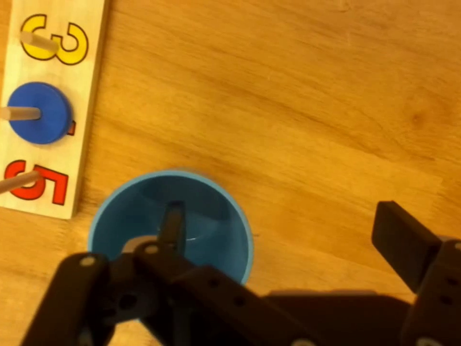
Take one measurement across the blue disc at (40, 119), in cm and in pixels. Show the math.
True span ≈ 3.9 cm
Edges: (38, 81), (42, 144)
Apparent span = sqrt((42 - 38)^2 + (144 - 81)^2) = 63 px
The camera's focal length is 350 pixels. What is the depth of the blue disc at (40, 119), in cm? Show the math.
Depth = focal length * true span / apparent span = 350 * 3.9 / 63 = 21.7 cm
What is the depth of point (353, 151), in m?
0.247
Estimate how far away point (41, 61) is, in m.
0.228
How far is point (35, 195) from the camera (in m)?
0.241
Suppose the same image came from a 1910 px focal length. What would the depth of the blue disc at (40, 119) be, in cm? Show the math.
Depth = focal length * true span / apparent span = 1910 * 3.9 / 63 = 118.2 cm
